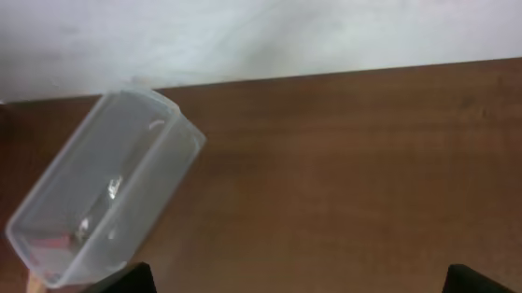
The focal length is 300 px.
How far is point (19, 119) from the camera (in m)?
0.795
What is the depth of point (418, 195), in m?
0.402
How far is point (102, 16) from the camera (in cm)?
48.0
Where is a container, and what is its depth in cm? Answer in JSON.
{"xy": [90, 209], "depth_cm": 58.2}
